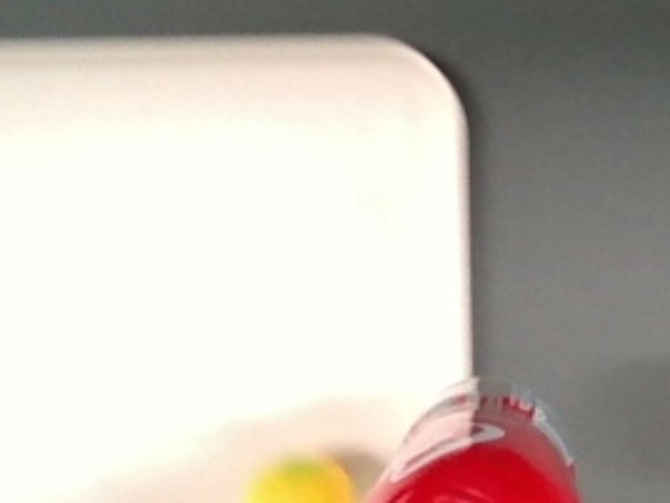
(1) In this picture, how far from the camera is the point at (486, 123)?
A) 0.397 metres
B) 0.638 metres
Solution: A
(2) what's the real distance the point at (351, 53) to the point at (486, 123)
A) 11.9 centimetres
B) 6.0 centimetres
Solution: B
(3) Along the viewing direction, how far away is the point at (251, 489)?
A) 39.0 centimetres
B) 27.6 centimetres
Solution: A
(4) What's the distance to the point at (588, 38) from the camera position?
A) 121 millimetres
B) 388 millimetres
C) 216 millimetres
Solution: B
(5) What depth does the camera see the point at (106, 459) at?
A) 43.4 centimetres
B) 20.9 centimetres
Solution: A
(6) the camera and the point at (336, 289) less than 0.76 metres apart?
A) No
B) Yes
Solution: B
